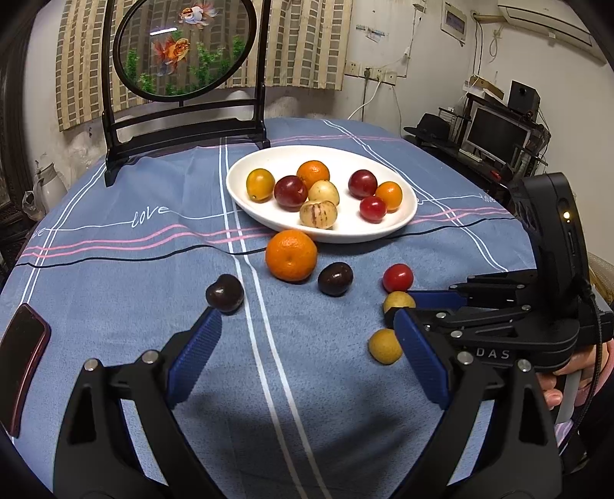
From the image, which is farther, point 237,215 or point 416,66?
point 416,66

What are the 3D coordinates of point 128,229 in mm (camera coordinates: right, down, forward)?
(-225, -18, 234)

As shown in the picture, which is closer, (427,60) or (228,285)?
(228,285)

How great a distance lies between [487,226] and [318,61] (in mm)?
983

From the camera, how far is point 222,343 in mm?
154

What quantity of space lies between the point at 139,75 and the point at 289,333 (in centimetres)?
52.4

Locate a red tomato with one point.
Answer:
(398, 276)

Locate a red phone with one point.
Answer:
[23, 357]

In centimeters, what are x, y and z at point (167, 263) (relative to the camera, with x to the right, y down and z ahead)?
(-13.8, 1.9, 20.4)

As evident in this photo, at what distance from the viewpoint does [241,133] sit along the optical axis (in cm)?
46.1

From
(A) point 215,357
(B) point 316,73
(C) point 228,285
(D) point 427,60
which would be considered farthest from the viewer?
(D) point 427,60

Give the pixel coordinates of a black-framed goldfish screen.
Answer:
[184, 50]

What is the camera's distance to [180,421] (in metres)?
0.10

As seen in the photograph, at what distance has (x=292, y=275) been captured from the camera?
19.5 cm

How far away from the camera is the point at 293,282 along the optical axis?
206mm

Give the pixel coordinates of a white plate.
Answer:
[398, 223]

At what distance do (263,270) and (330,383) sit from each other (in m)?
0.12

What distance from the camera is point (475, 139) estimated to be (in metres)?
1.15

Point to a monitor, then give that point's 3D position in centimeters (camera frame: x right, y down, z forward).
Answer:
[495,134], at (116.6, -67.1, 98.9)

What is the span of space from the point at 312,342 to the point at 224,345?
6.6 centimetres

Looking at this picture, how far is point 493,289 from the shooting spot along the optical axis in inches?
5.59

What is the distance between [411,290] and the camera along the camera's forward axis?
19.1 cm
